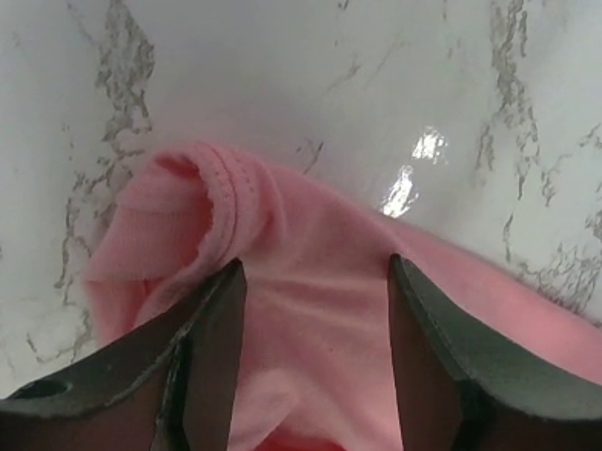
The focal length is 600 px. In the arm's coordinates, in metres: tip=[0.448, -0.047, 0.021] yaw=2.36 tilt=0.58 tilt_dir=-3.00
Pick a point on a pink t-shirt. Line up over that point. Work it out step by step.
Pink t-shirt: at (326, 243)
Where the gripper would land: (312, 273)
Gap right in the image ≈ 0.004 m
Gap up in the image ≈ 0.008 m
Image right, in the arm's axes = (cos(yaw), sin(yaw)) = (cos(2.36), sin(2.36)) = (-0.710, 0.704)
Image up, in the arm's axes = (-sin(yaw), cos(yaw)) = (-0.704, -0.710)
Move = gap right × image right + gap up × image up = 0.004 × (-0.710, 0.704) + 0.008 × (-0.704, -0.710) = (-0.008, -0.003) m
Target = tip + move = (0.448, -0.047) + (-0.008, -0.003) = (0.440, -0.050) m
Length of the move = √((-0.008)² + (-0.003)²) = 0.009 m
Already lined up (within 0.02 m)? 0.009 < 0.02, so yes
